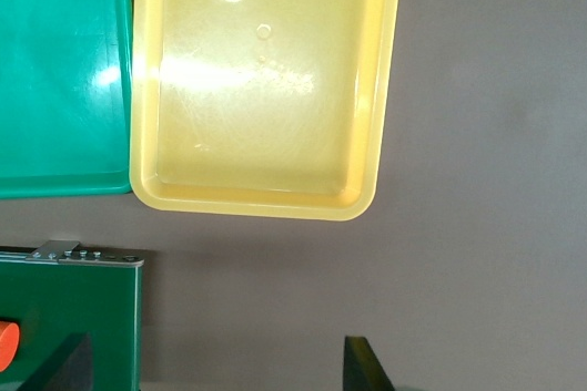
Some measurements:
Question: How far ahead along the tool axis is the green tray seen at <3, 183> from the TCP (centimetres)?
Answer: 31.2

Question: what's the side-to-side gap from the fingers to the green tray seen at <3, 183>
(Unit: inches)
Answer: left: 10.1

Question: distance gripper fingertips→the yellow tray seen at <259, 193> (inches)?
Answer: 12.8

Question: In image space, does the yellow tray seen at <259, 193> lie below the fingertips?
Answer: no

